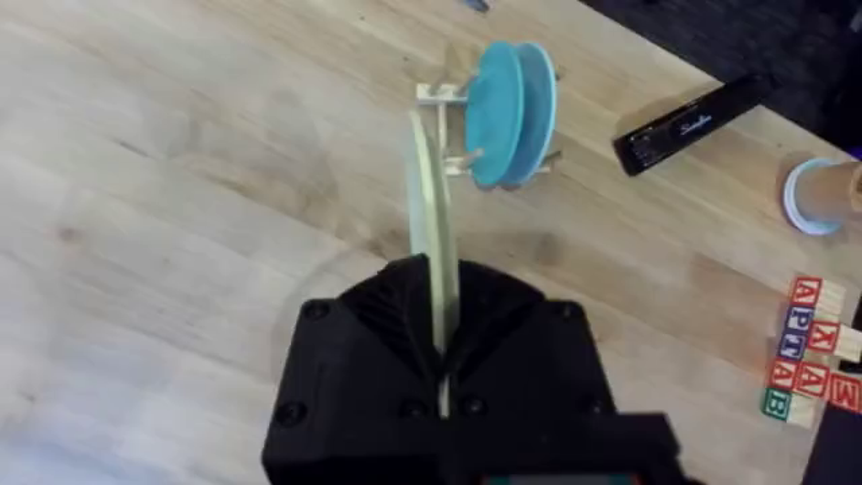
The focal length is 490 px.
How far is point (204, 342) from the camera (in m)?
0.415
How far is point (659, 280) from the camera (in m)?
0.502
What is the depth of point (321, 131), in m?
0.443
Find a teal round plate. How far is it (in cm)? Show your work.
Location: (494, 93)
Endpoints: (494, 42), (494, 185)
Size in pixels = 185 - 42 = 143 px
Physical size ~ 11.5 cm
Depth = focal length * physical size / size in pixels = 490 * 11.5 / 143 = 39.4 cm
